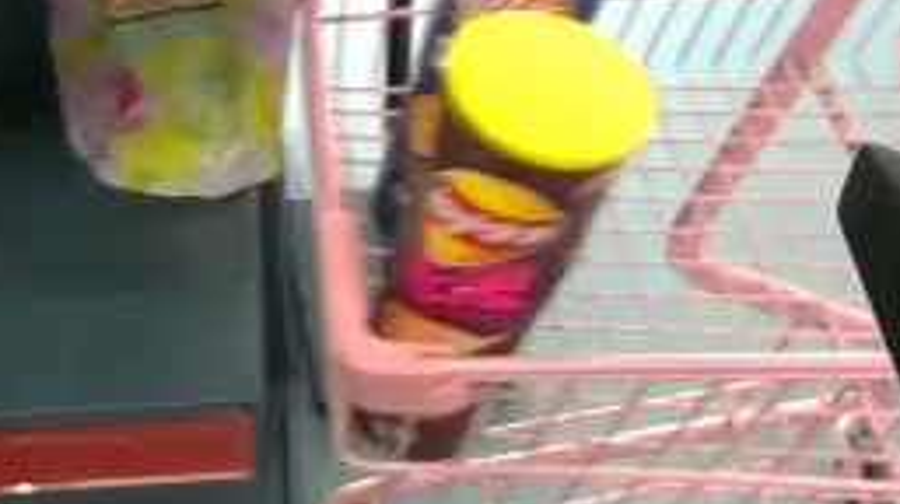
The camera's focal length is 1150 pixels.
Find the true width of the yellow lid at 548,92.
69 millimeters
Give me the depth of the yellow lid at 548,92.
368 millimeters
